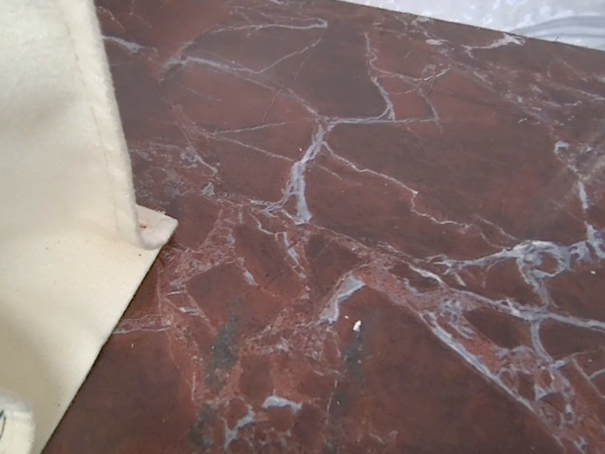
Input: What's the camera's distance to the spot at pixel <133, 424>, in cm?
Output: 15.9
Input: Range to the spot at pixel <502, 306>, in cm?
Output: 23.7
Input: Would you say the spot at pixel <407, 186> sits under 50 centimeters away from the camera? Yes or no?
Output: Yes
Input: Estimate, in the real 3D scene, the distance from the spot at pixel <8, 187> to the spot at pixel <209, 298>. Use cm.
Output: 9.0
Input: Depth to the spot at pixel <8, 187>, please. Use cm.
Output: 14.0
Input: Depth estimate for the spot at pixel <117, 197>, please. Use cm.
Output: 15.1
